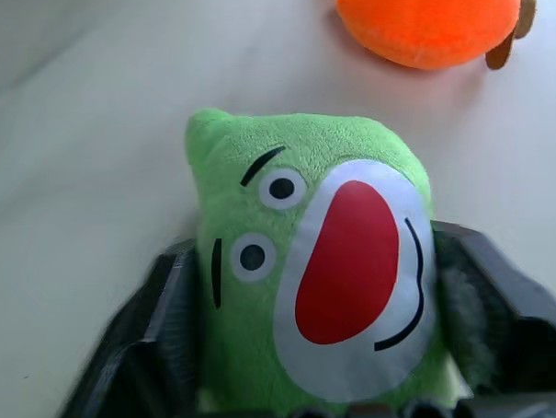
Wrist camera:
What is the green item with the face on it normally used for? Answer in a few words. Playing and cuddling
How do the spot at (555, 307) and the spot at (502, 20) compare, which is closer to the camera? Closer: the spot at (555, 307)
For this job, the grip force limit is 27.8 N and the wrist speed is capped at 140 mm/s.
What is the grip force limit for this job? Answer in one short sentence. The grip force limit is 27.8 N.
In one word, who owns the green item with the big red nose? Unknown
how far away is the green plush toy at (319, 274) from the camera in this shot The green plush toy at (319, 274) sits about 7.3 cm away.
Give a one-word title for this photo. Plushie
